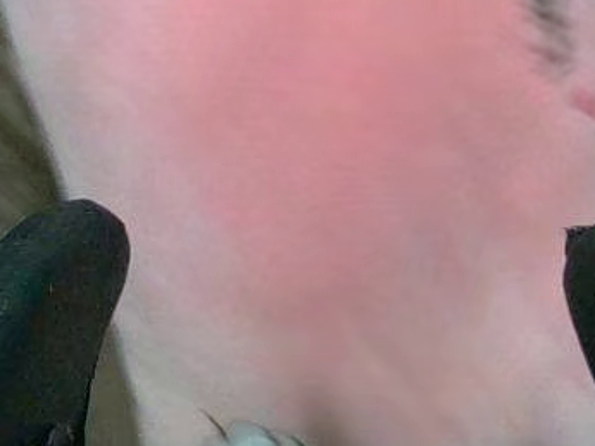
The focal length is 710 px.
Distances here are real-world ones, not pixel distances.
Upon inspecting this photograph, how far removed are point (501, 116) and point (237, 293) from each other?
127mm

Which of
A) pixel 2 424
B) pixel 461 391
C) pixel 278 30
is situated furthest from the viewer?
pixel 461 391

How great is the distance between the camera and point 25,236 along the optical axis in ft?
0.28

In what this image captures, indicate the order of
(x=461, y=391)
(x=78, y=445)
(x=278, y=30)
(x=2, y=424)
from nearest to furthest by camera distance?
(x=2, y=424) → (x=78, y=445) → (x=278, y=30) → (x=461, y=391)

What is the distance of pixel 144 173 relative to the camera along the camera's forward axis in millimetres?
279

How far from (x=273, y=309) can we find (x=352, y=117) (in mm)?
87

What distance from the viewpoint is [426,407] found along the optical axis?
317mm

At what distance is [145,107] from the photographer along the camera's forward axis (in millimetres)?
267

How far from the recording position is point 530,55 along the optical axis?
26.4 centimetres

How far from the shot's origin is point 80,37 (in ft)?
0.86

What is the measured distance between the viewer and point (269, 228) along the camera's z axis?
280 mm

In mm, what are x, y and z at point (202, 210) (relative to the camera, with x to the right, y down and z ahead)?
(-37, -5, 280)

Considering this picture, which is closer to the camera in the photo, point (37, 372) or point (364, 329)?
point (37, 372)

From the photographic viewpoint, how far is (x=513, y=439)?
12.83 inches

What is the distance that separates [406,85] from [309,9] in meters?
0.05

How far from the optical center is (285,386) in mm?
317

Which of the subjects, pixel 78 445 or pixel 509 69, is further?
pixel 509 69

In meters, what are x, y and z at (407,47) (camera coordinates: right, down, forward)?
(0.041, -0.065, 0.257)

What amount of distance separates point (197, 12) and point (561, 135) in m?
0.15

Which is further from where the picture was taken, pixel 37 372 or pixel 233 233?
pixel 233 233

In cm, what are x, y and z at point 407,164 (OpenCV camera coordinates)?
(4.3, -2.3, 27.2)

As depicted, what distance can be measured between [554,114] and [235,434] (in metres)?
0.20

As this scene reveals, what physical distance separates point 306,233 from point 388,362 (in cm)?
7.1
